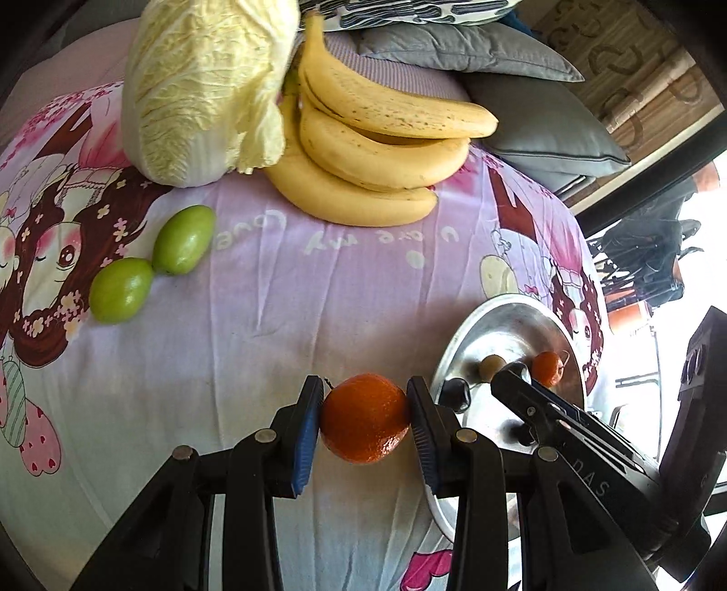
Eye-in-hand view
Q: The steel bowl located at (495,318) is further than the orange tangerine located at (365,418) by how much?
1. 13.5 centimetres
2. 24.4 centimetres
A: 1.
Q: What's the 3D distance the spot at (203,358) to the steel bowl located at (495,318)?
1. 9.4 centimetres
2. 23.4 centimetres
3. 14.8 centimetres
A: 2.
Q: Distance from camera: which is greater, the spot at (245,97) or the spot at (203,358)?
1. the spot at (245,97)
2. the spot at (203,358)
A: 2.
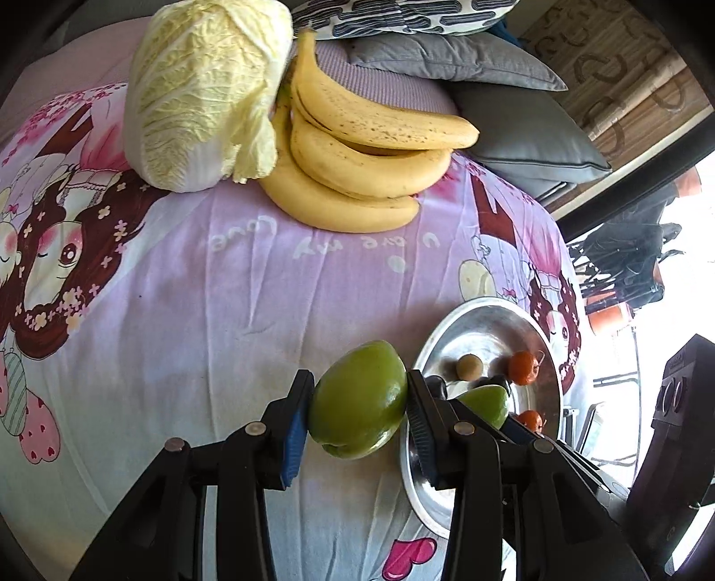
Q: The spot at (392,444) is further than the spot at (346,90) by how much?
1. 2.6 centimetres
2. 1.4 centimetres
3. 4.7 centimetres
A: 3.
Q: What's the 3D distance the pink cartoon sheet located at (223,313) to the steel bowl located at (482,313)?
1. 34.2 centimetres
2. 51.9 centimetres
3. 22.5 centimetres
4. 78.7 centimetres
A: 3.
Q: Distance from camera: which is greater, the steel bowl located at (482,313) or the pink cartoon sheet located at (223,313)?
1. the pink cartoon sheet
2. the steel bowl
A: 2.
